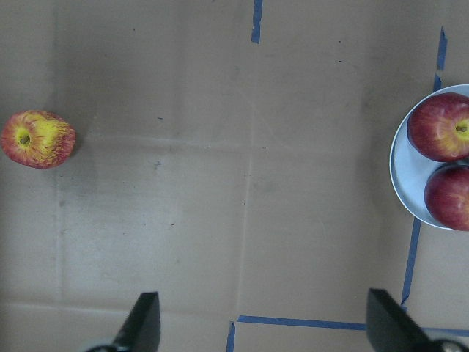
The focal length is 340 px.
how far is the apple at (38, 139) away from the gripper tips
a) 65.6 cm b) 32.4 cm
b)
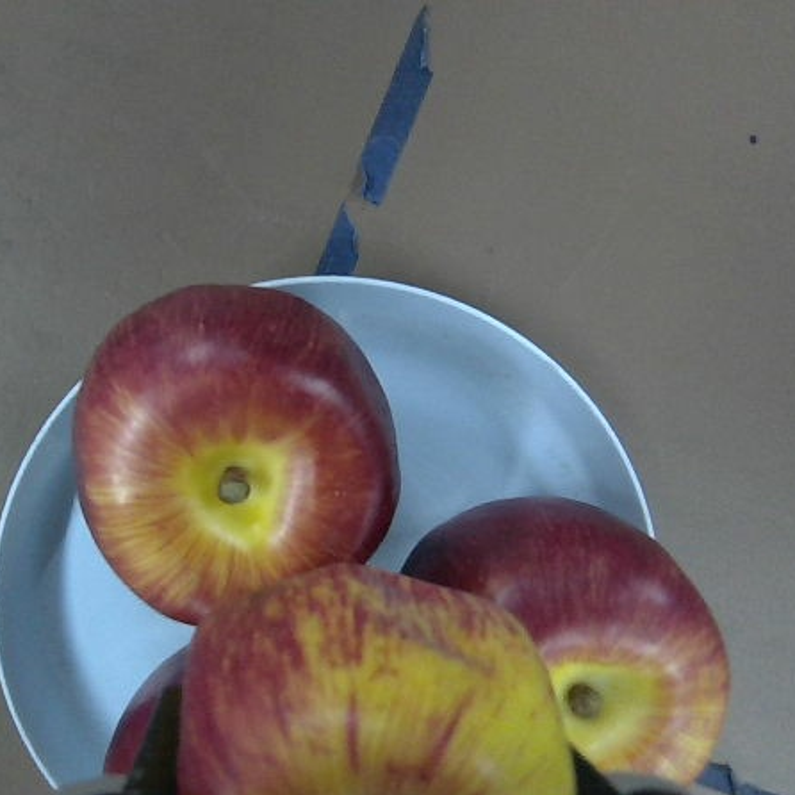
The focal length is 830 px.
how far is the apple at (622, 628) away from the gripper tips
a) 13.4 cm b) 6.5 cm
b)
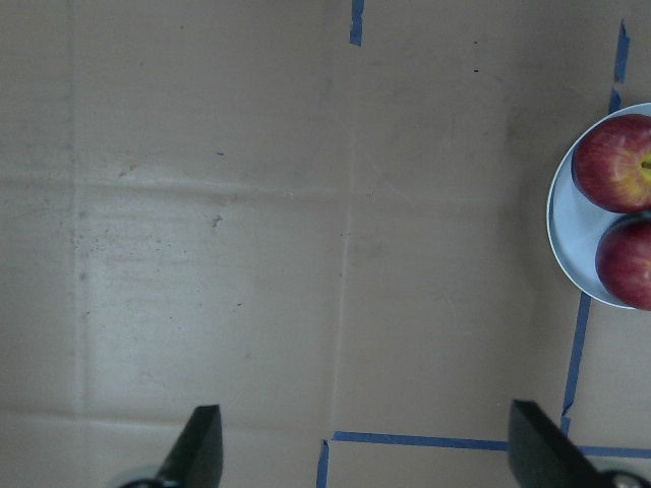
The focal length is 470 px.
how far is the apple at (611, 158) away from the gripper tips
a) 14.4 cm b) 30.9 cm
b)
